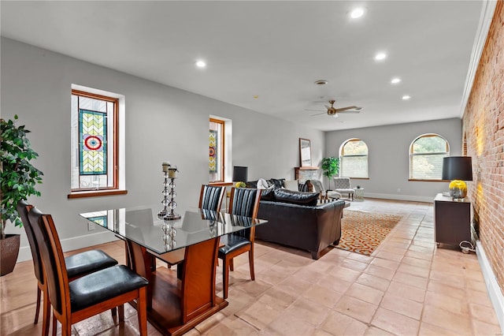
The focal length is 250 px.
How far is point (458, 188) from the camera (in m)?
3.72
